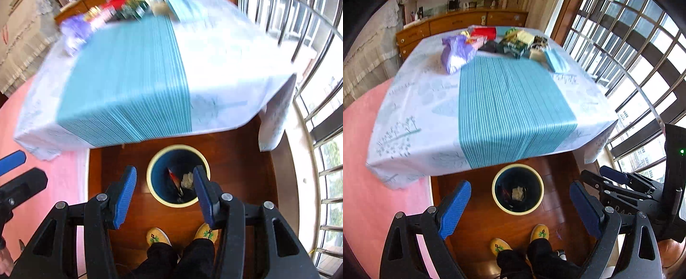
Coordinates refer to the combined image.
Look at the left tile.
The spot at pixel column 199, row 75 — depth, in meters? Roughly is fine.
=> 0.18 meters
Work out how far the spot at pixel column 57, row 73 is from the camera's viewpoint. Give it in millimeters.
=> 256 millimeters
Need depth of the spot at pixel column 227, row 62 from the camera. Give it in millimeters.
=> 176 millimeters
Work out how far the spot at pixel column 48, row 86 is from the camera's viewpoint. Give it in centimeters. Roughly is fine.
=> 25 centimeters
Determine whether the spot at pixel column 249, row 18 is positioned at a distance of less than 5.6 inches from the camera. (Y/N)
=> N
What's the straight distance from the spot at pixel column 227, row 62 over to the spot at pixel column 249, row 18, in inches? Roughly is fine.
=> 8 inches
